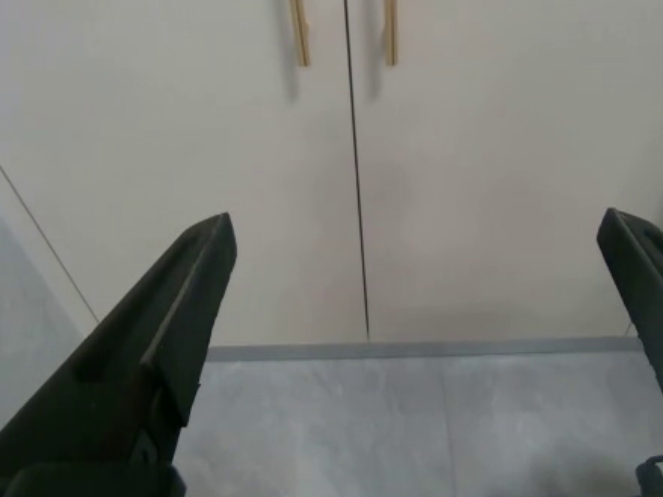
[request] Compute the norm of the vector from the white cabinet doors at pixel (508, 156) to point (612, 129). Use centimetres. Just the number.
[reply] 11.0
[request] I need the actual distance from point (399, 142) to point (62, 121), not the on-screen one. Use centimetres. Just the number.
[reply] 34.7
[request] How far is point (219, 461) from me, looking through this camera? Use centimetres. Just the number.
[reply] 77.3
[request] Is the white cabinet doors at pixel (508, 156) at a shallower depth than point (52, 331)? Return a boolean.
[reply] True
[request] Is distance camera to point (307, 138) smaller than 100 centimeters? Return a boolean.
[reply] True
